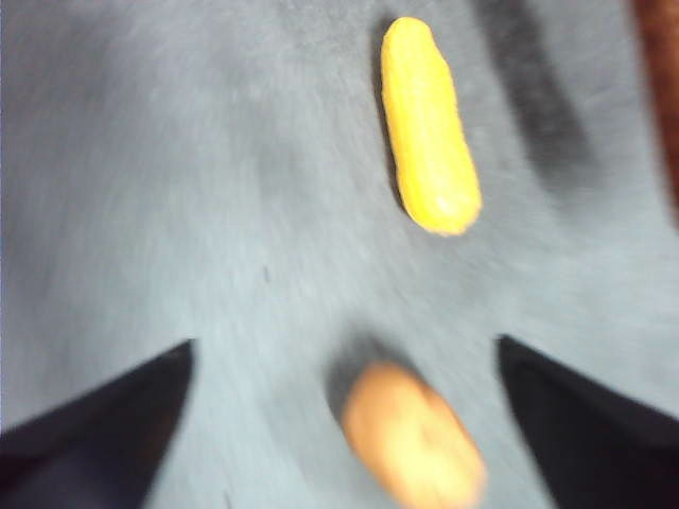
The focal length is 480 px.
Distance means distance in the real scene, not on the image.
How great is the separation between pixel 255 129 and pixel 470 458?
220mm

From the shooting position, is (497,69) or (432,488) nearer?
(432,488)

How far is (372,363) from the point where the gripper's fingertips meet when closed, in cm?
17.3

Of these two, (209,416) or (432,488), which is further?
(209,416)

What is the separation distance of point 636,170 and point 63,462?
0.440 m

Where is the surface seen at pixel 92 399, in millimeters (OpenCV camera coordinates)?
(-50, 28, 95)

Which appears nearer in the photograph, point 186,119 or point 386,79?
point 186,119

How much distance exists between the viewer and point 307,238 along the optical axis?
292mm

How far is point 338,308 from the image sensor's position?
0.295 metres

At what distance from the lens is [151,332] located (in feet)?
0.840

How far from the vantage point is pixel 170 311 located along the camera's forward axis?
0.854ft

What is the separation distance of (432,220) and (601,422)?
20.9 cm

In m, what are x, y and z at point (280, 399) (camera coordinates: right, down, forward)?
(-0.038, 0.083, 0.277)

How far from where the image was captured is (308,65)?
30.5 cm

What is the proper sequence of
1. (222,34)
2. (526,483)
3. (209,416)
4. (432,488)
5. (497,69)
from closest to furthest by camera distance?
(432,488) < (209,416) < (222,34) < (526,483) < (497,69)

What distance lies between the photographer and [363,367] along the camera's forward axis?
0.974ft

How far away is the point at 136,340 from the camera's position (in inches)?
9.96

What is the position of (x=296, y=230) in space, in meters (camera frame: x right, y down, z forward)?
(-0.031, -0.015, 0.290)

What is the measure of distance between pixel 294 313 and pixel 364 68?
16.8 cm

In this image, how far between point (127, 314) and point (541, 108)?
0.319 m

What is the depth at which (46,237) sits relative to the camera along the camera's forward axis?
243mm

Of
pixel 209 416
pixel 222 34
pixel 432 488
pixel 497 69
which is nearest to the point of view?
pixel 432 488

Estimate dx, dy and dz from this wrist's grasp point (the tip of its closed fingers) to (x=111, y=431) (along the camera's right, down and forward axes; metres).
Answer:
(-0.044, 0.006, -0.041)

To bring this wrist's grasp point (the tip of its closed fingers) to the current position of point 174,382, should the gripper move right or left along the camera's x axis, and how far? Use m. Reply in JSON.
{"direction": "left", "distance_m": 0.041}

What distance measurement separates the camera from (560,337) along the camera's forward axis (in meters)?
0.354

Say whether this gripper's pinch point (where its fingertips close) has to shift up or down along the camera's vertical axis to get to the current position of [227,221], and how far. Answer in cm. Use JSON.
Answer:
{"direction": "up", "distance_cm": 4.6}

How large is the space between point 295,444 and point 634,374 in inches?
10.75
